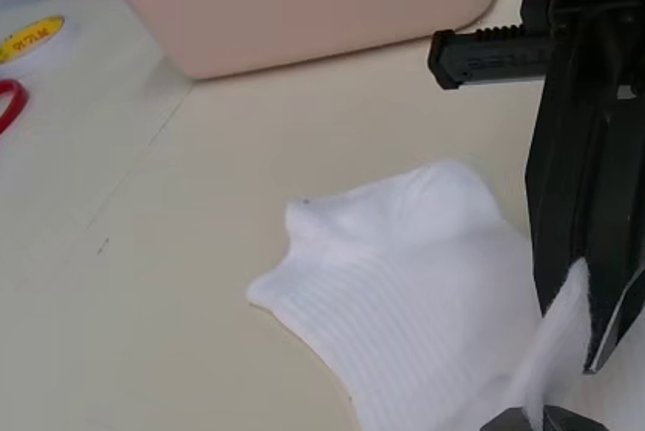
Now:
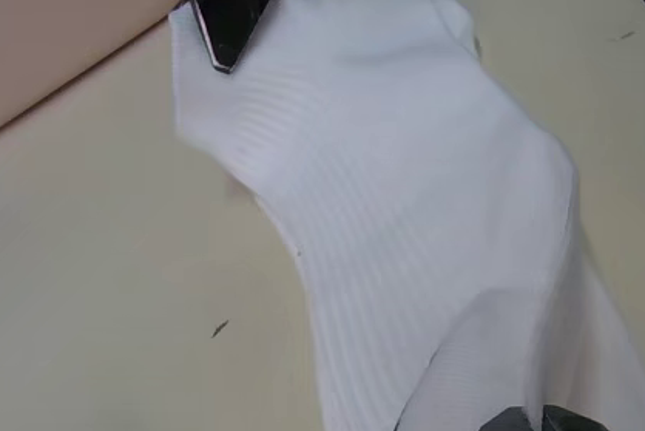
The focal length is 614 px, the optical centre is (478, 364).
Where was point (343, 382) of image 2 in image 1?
out of view
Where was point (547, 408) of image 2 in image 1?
on the gripper
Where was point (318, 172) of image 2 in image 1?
hidden
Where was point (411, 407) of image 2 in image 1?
out of view
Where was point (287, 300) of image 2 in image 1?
out of view
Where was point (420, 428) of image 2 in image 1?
out of view
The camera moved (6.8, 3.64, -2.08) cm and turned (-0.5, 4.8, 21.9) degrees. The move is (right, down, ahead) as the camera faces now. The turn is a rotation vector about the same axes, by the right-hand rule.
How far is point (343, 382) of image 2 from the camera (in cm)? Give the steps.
Match in image 1: out of view, so can't triangulate
Depth by eye ≈ 15.9 cm
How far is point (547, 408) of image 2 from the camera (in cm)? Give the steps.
Match in image 1: it moves with the camera, so can't triangulate
Depth by eye ≈ 9.3 cm
